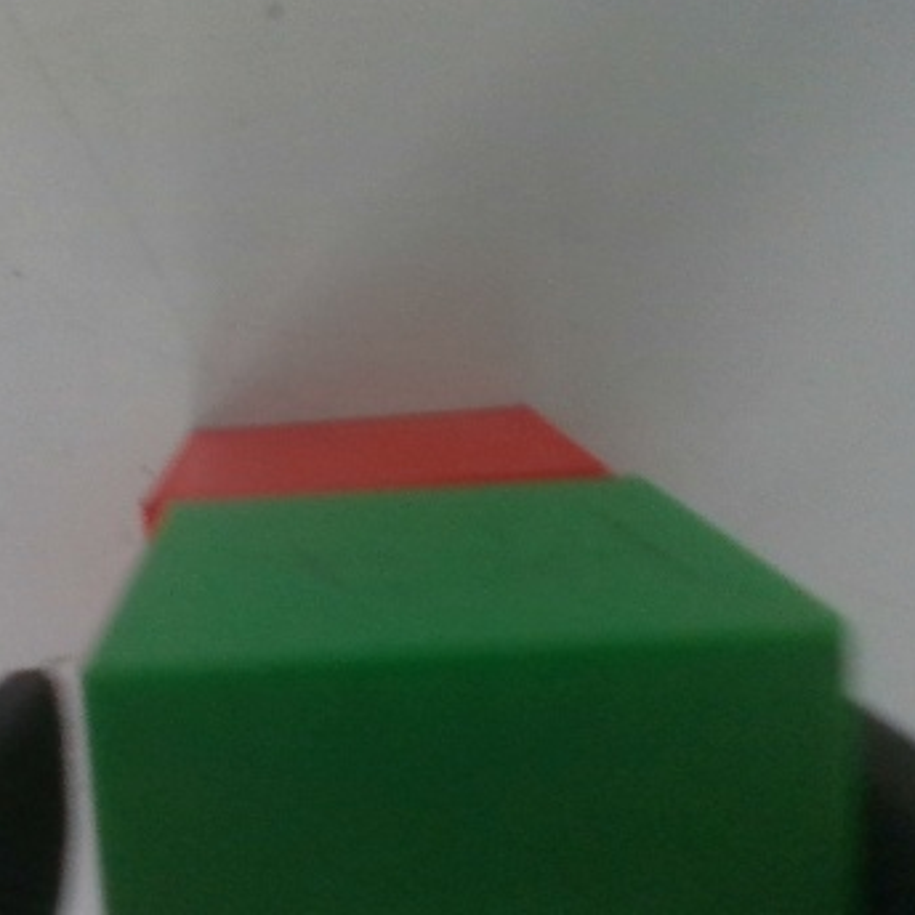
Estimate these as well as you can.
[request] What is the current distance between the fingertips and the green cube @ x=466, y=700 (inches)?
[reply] Approximately 0.9in
